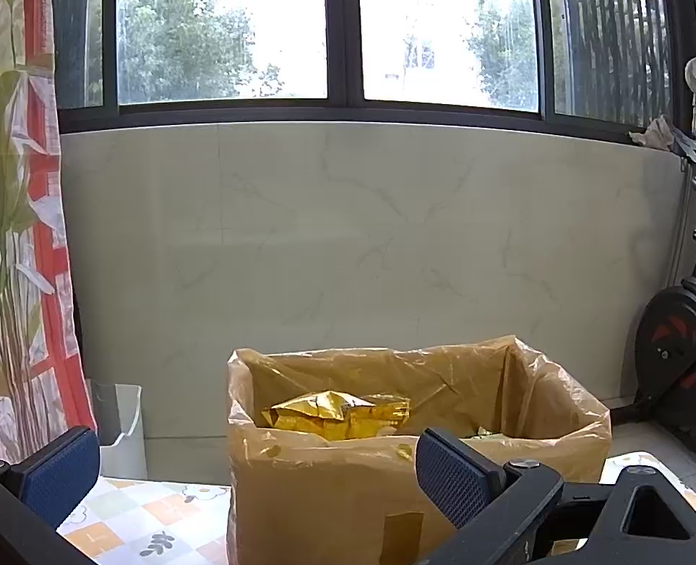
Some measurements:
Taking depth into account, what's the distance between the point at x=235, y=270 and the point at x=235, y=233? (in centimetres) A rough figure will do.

11 centimetres

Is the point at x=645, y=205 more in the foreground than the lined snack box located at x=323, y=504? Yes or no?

no

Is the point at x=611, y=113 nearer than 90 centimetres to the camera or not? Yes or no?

no

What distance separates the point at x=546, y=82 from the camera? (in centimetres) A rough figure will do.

Around 175 centimetres.

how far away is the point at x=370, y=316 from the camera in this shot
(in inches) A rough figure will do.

About 66 inches.

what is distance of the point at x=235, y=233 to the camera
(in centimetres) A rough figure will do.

152 centimetres or so.

